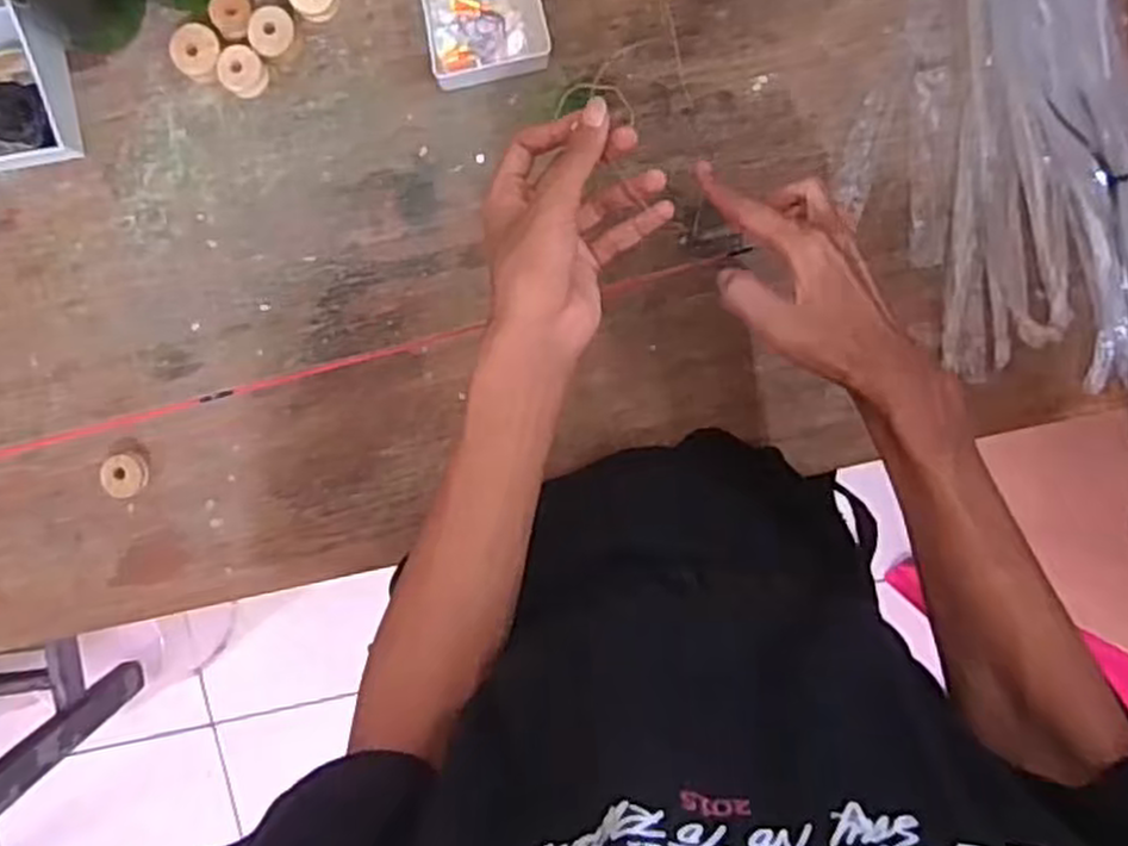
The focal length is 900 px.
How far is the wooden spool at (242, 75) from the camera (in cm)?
64.7
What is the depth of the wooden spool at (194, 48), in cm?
64.5
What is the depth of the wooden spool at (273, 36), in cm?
64.5
